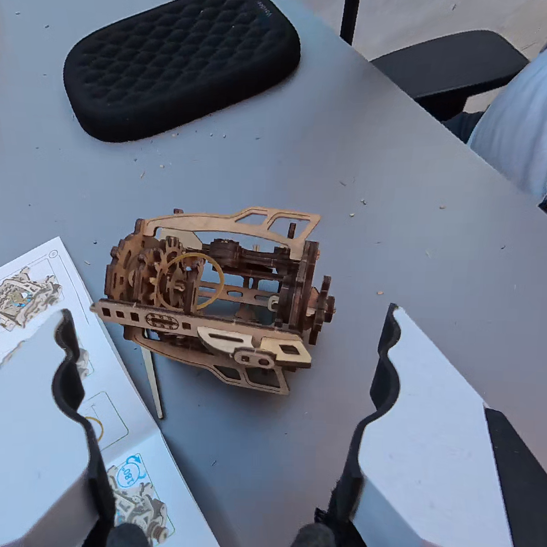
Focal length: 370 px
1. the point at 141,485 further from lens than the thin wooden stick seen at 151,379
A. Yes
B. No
B. No
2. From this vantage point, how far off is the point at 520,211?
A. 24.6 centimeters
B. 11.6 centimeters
A. 24.6 centimeters
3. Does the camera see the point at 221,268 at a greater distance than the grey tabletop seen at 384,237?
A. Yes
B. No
B. No
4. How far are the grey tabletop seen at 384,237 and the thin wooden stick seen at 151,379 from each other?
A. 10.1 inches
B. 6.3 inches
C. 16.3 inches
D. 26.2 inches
B. 6.3 inches
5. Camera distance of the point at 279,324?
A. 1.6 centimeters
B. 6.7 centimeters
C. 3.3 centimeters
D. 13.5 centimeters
D. 13.5 centimeters
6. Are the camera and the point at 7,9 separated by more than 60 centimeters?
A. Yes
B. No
B. No
